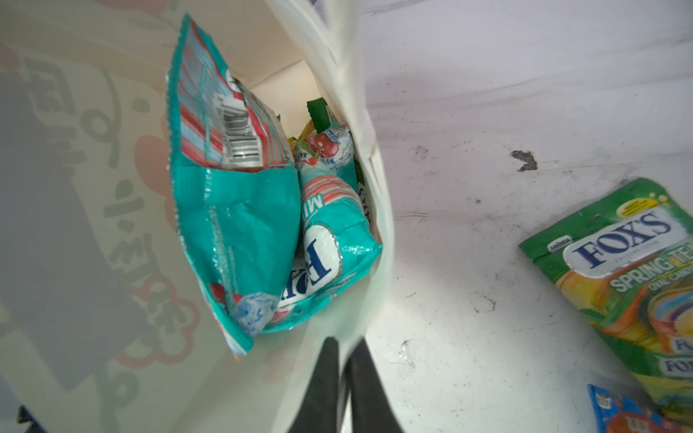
1. To grasp the teal packet at (234, 176), what opening width is needed?
[A] 127 mm
[B] 63 mm
[C] 89 mm
[D] 180 mm
B
2. Could you tell me how long the teal packet at (234, 176) is in the real world?
[A] 125 mm
[B] 69 mm
[C] 38 mm
A
